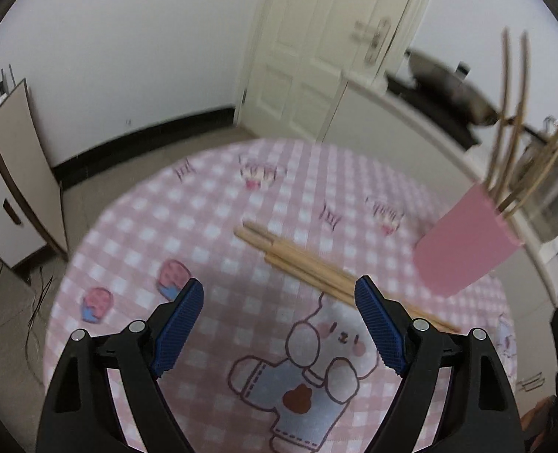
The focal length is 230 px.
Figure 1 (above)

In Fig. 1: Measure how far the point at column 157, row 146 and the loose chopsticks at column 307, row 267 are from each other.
142.8 cm
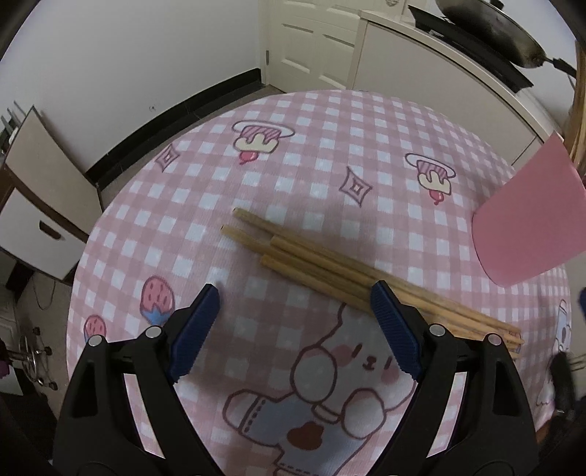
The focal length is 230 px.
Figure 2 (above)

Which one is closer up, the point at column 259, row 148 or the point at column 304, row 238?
the point at column 304, row 238
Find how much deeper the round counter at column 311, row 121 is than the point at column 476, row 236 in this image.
4.8 cm
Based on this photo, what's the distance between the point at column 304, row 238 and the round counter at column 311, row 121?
11.2 cm
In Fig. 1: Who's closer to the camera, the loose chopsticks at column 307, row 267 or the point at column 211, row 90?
the loose chopsticks at column 307, row 267
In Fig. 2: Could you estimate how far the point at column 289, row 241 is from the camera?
13.3 cm
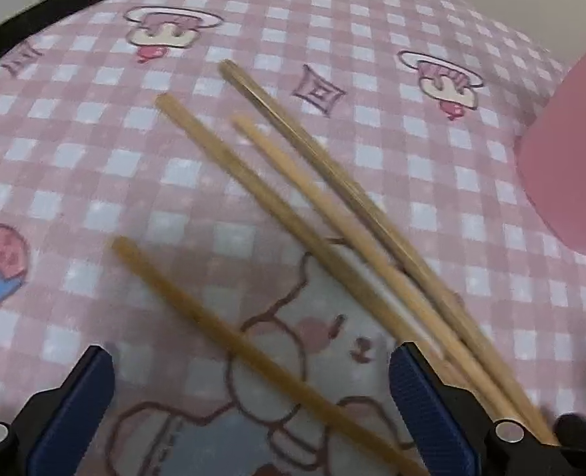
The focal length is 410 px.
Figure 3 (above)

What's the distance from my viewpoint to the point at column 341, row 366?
12.7 cm
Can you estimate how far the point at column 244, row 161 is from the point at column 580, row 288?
16.5 cm
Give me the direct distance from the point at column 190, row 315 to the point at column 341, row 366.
5.1 cm
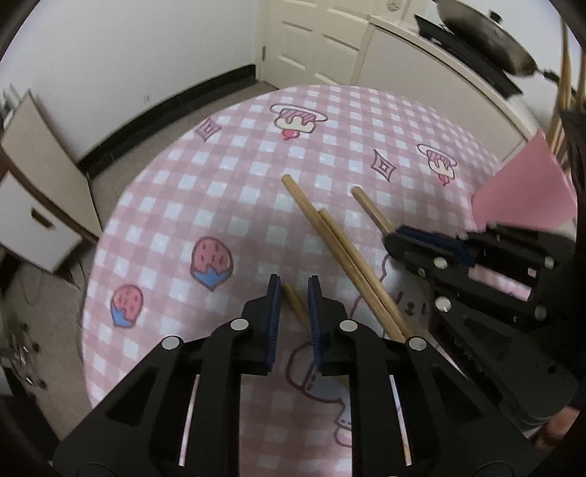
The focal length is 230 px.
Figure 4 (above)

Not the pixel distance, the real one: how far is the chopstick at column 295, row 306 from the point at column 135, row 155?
133.1 cm
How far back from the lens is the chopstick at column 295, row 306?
12.2 cm
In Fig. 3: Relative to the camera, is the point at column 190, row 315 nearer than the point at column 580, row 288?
yes
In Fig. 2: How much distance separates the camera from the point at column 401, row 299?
12.0 cm
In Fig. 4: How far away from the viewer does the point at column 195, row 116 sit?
116.5 cm
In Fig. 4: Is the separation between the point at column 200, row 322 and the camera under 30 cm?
yes
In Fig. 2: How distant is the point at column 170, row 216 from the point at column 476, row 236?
23.0 cm
